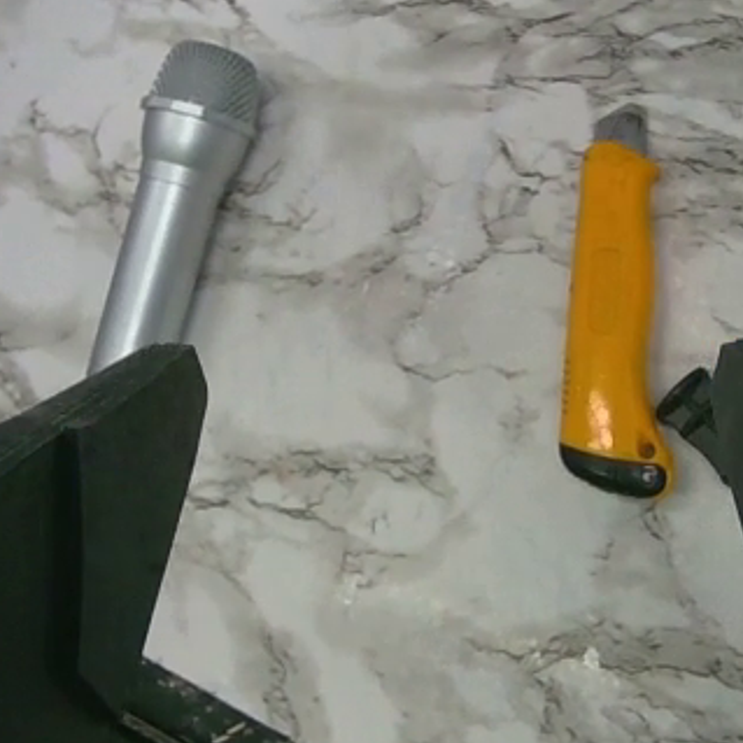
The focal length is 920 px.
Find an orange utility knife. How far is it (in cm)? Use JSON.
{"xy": [613, 446], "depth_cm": 30.2}
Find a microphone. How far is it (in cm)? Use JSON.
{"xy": [199, 103], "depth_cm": 38.2}
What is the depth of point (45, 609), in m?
0.098
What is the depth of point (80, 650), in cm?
10.5
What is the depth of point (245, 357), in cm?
39.5
